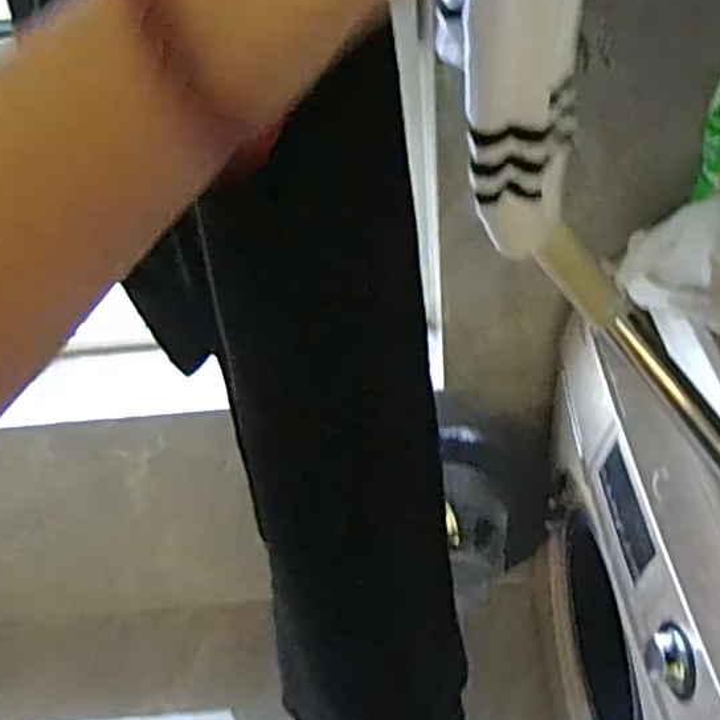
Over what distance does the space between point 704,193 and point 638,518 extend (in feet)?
1.209

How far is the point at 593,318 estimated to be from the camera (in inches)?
17.47

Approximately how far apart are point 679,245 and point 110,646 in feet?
4.865

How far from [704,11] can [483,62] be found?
651 millimetres

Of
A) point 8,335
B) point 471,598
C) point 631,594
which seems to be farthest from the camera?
point 471,598

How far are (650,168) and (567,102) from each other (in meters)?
0.648

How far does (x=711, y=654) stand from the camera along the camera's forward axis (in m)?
0.669

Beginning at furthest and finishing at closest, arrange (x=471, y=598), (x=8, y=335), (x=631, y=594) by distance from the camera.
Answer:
(x=471, y=598)
(x=631, y=594)
(x=8, y=335)

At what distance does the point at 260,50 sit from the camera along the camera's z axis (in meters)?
0.119

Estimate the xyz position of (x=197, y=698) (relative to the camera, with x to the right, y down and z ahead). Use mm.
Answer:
(-342, 707, 1668)

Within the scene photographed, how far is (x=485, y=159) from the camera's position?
322mm

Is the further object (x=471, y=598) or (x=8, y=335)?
(x=471, y=598)

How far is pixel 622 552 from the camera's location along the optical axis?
2.732 feet

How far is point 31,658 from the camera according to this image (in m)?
1.730

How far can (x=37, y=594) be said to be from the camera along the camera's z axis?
168.6cm

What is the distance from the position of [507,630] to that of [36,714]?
1.053 meters

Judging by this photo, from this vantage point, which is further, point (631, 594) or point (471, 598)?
point (471, 598)

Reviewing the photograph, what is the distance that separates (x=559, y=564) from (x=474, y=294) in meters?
0.537

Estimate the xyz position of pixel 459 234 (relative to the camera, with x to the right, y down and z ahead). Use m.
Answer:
(0.135, -0.172, 0.982)

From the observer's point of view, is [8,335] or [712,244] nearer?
[8,335]

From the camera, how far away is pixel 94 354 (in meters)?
1.253

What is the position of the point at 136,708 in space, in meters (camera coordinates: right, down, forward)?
(-0.477, 0.740, 1.698)

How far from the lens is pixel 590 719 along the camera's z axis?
4.031ft
